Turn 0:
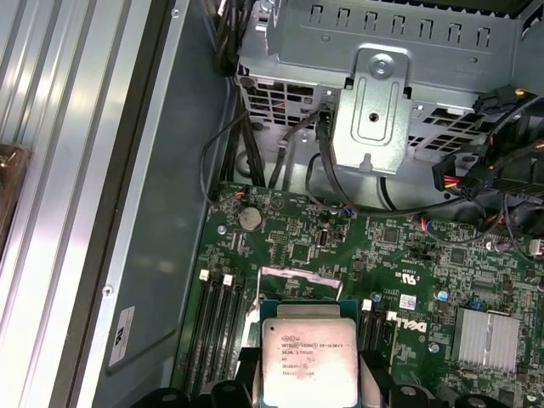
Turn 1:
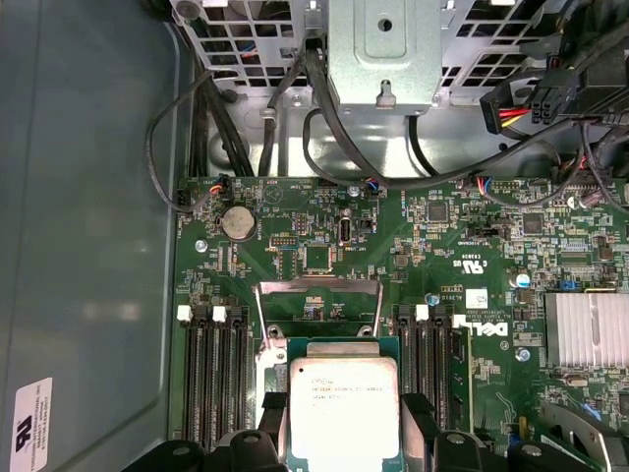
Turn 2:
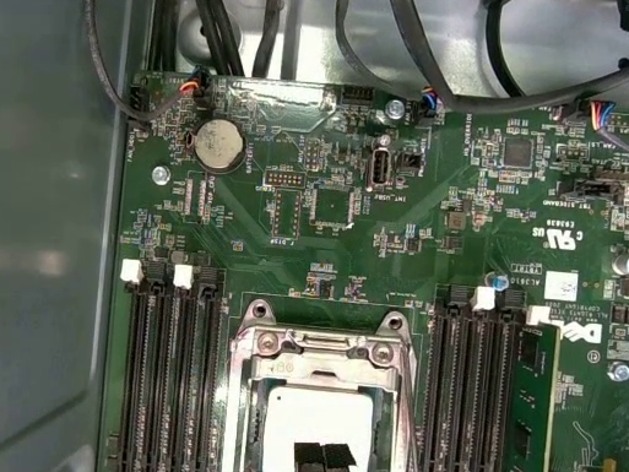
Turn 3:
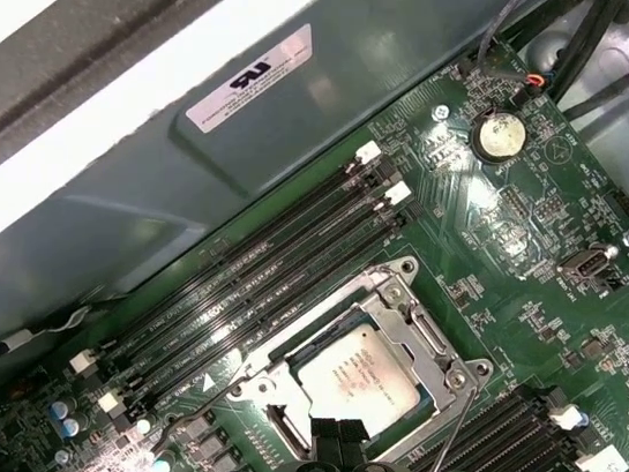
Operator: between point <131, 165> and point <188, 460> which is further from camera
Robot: point <188, 460>
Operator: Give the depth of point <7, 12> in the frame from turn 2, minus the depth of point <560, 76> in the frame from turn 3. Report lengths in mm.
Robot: -94 mm
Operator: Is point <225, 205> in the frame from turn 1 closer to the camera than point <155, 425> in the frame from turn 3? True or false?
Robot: false
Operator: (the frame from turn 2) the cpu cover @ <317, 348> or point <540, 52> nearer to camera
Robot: the cpu cover @ <317, 348>
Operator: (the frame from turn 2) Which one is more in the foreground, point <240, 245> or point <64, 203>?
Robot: point <64, 203>
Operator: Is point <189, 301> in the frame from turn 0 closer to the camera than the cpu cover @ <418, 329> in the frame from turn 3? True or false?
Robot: false
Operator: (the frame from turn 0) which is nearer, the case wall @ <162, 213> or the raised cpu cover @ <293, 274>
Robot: the case wall
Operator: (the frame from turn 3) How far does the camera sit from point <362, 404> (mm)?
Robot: approximately 194 mm
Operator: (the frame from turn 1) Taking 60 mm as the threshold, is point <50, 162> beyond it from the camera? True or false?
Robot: true
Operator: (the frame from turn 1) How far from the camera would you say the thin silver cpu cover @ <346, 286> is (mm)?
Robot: approximately 237 mm
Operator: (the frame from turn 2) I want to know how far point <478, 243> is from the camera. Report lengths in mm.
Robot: approximately 203 mm
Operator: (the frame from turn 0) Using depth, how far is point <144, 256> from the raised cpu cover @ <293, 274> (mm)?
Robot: approximately 136 mm
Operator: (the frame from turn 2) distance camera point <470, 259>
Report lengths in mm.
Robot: approximately 203 mm
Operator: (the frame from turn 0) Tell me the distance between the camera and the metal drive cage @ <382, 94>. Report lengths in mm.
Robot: approximately 222 mm
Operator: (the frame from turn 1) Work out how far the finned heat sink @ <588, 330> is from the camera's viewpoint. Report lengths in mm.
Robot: approximately 219 mm
